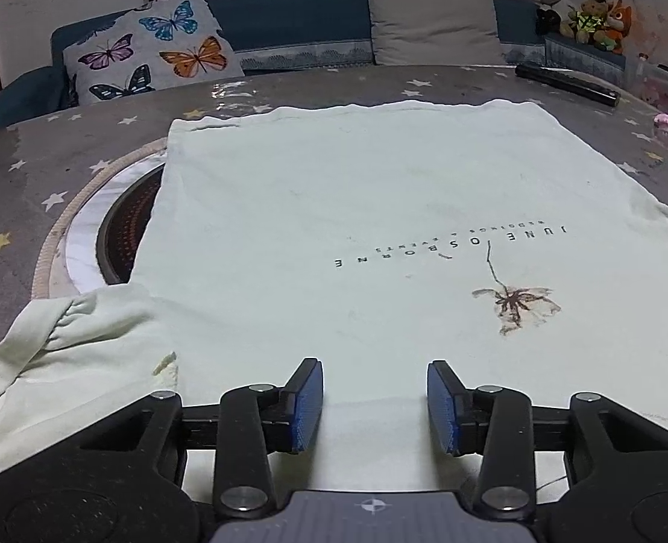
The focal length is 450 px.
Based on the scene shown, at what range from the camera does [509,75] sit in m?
0.581

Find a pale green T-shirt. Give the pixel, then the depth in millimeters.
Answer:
[372,224], 272 millimeters

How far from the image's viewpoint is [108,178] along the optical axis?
0.341m

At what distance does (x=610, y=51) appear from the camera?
1.516m

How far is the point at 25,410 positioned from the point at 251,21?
181.1 cm

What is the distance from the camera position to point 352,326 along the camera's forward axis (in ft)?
0.678

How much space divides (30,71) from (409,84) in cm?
177.2

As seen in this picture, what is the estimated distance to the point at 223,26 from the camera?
158.0 cm

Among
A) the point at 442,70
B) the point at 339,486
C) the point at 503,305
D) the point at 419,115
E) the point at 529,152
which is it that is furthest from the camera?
the point at 442,70

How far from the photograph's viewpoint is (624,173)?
0.311 m

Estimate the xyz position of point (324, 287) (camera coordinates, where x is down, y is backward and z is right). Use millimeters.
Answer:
(8, -229, -5)

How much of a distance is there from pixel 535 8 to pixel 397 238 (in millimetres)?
2184

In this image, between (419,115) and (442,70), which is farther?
(442,70)

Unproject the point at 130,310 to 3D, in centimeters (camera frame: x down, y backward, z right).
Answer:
(1.9, -20.0, -9.8)

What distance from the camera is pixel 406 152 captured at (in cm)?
35.1

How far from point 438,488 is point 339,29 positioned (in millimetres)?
1911

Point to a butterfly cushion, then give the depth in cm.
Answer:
(155, 46), 136.1 cm

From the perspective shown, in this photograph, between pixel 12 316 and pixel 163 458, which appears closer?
pixel 163 458

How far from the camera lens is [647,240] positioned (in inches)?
9.77
